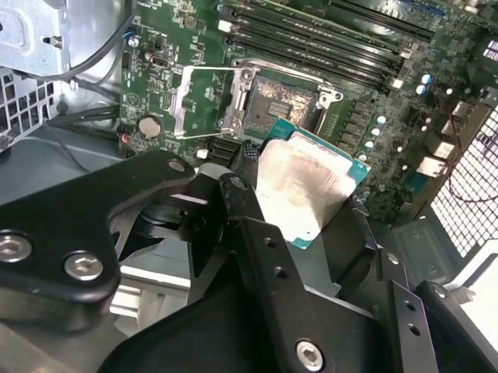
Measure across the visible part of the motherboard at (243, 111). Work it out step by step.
Actual size ≈ 30.2 cm
Endpoints: (121, 111), (449, 111)
Size in the image = 449 − 121 = 328 px
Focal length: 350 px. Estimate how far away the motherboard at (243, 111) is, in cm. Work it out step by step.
Distance from the camera = focal length × actual size / size in the image = 350 × 30.2 / 328 = 32.2 cm
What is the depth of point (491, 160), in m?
0.27
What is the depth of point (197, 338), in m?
0.06
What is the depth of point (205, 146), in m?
0.32
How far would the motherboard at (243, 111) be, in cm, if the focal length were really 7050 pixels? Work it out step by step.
Distance from the camera = focal length × actual size / size in the image = 7050 × 30.2 / 328 = 649.1 cm
